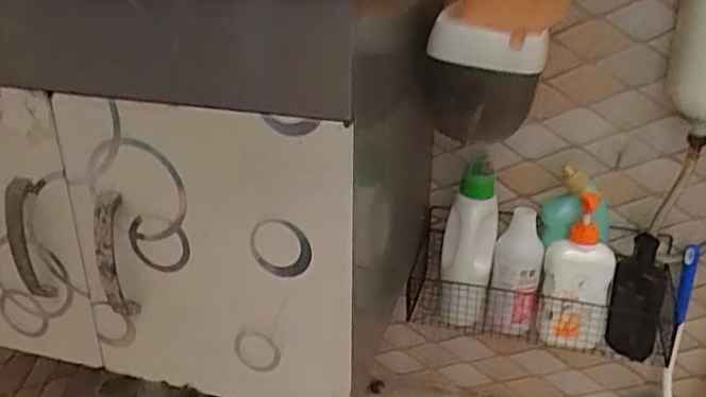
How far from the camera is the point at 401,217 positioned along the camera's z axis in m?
1.019

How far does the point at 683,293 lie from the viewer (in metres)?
0.869

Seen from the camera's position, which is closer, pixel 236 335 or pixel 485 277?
pixel 236 335

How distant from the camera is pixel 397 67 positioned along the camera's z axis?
0.627 metres

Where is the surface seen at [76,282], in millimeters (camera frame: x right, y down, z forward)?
(-288, 88, 656)

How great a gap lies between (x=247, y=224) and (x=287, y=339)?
0.410 feet

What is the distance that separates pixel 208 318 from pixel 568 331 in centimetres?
49.1

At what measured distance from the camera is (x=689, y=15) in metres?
0.720

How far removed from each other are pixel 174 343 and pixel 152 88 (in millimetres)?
267

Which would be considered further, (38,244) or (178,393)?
(178,393)

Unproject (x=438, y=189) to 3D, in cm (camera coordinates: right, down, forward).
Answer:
(13.2, -1.4, 97.5)

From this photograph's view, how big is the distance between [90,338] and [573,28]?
0.703 metres

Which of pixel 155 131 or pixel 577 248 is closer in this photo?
pixel 155 131

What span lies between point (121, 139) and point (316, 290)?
0.224 meters

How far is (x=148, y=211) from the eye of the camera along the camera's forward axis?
59.8 cm

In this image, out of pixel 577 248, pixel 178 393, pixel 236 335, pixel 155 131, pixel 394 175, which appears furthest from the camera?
pixel 178 393

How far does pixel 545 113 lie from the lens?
2.858ft

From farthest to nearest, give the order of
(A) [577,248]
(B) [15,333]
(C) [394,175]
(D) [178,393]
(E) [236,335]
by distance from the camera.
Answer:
(D) [178,393]
(C) [394,175]
(A) [577,248]
(B) [15,333]
(E) [236,335]

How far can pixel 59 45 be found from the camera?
70.4 centimetres

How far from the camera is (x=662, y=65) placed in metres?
0.802

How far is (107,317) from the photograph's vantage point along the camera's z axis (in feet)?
2.190

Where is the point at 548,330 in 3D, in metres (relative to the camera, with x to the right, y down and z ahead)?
(0.266, 0.181, 0.862)

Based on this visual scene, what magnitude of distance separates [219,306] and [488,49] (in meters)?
0.373
